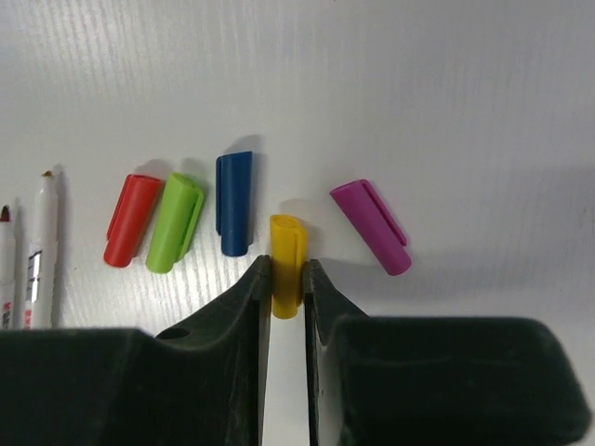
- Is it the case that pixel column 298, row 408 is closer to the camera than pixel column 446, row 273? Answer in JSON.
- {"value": false}
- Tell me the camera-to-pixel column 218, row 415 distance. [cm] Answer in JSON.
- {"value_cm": 6.3}
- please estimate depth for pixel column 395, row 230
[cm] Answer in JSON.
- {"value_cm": 14.3}
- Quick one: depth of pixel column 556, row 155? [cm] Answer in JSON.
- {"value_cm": 13.4}
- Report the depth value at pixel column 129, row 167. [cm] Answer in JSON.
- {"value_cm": 14.7}
